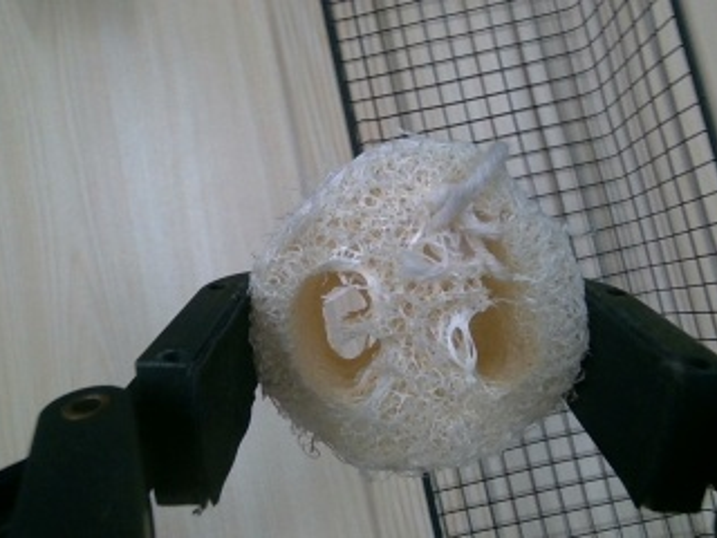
the loofah sponge broader than 120 millimeters
Yes or no? No
What distance is the loofah sponge from the camera at? Around 74 millimeters
